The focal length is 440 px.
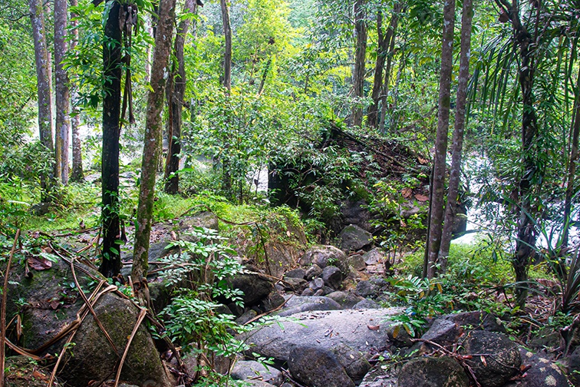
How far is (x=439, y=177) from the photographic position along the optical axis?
5.33 m

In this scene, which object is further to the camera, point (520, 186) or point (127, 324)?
point (520, 186)

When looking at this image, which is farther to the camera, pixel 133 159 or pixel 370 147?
pixel 133 159

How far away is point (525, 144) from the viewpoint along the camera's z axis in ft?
18.3

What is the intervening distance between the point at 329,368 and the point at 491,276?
2814 millimetres

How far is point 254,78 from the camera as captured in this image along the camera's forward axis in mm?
17867

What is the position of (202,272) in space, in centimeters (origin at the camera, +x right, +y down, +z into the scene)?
(-82, 73, 403)

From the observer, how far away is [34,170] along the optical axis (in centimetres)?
793

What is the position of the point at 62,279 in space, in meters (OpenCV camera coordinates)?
(-1.95, 0.73, 3.60)

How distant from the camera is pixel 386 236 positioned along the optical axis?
9.26 m

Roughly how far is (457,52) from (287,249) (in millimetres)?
4399

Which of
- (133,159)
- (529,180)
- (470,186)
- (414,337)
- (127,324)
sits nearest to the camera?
(127,324)

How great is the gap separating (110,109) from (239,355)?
8.79 ft

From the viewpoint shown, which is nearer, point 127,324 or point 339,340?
point 127,324

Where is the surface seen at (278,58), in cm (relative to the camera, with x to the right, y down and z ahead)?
(-53, -545, 1816)

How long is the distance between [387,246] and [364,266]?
1.12m

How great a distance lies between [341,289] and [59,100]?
6.93 meters

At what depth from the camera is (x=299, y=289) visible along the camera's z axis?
7395 millimetres

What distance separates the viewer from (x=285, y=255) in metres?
8.47

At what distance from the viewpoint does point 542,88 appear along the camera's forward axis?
544cm

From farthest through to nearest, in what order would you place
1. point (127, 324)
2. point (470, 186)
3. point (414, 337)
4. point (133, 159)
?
point (133, 159)
point (470, 186)
point (414, 337)
point (127, 324)

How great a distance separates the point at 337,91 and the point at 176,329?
21035 millimetres

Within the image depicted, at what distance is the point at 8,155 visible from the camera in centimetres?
799
